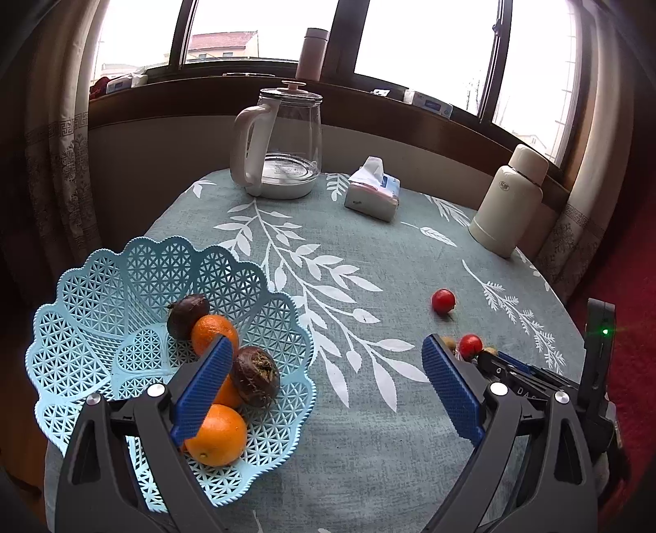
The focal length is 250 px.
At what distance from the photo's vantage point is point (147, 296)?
0.19 meters

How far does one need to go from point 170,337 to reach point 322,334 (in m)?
0.14

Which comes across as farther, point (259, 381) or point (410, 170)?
point (410, 170)

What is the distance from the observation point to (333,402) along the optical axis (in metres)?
0.18

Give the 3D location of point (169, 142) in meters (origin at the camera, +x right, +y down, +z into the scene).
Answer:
(-0.454, -0.366, 0.560)

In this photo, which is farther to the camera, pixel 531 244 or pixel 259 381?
pixel 531 244

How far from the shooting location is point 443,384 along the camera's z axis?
8.9 centimetres

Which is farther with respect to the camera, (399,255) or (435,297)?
(399,255)

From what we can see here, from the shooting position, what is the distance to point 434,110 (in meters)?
0.55

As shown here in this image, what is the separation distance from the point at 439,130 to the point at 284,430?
29.69 inches

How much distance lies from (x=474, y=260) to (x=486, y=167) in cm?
47.2

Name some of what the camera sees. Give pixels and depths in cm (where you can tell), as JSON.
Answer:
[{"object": "light blue lattice basket", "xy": [103, 287]}, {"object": "tissue pack", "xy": [372, 194], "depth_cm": 41.8}, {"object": "cream flask", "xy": [509, 201], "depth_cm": 40.2}, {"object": "glass kettle", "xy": [283, 152]}]

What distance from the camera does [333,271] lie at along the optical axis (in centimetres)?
30.2

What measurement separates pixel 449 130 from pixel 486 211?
30.1 centimetres

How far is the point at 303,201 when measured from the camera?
0.44 meters

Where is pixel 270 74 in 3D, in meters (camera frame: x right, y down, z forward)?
(-0.163, -0.573, 0.565)

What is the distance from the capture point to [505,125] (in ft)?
2.15

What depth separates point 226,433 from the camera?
0.11 m
